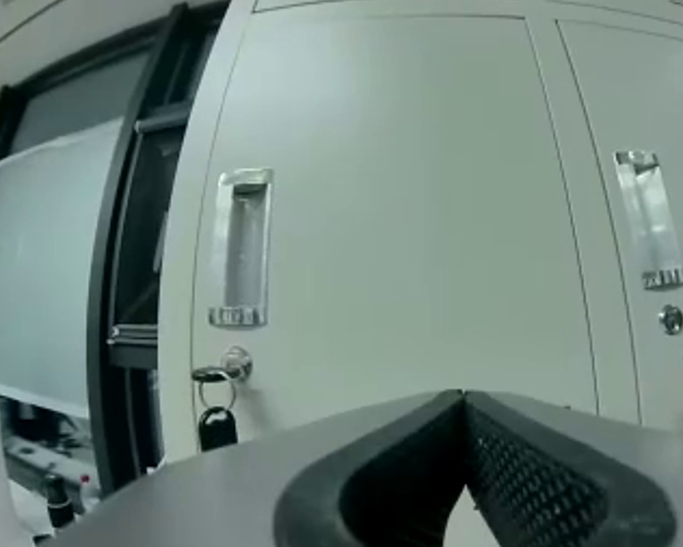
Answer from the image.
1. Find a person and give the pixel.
No person visible
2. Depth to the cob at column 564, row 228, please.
Not visible
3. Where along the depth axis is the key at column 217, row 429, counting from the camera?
Approximately 0.176 m
